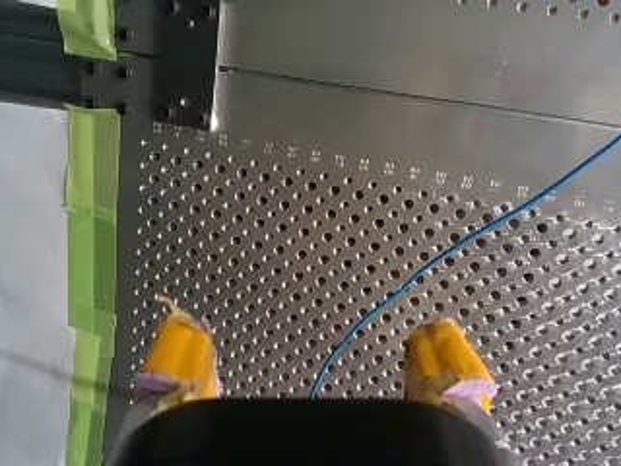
Operator: Estimate the distance between the camera and point column 321, row 226. Roughly is fine. Don't use digits.
Robot: forty-eight centimetres
Operator: Please determine how far apart point column 94, row 55 and point column 101, row 195 are. Roughly is fine. Don't use digits.
Robot: twelve centimetres
Operator: Give me the range from the camera to point column 546, row 276. Roughly is fine. Don't use digits.
Robot: forty-five centimetres
Operator: Compare the depth of point column 542, row 179 and point column 101, row 195; which is closer to the camera?
Robot: point column 542, row 179
Operator: Report the depth value at point column 325, row 169. Roughly is fine. Don't use digits.
Robot: forty-seven centimetres
Operator: Quick one: depth of point column 99, row 204? Roughly is fine. Don't use digits.
Robot: fifty-three centimetres
Operator: I need the actual distance from point column 99, row 204 to point column 325, row 169, not the on-screen one. Roughly is fine. Don't use digits.
Robot: twenty-one centimetres
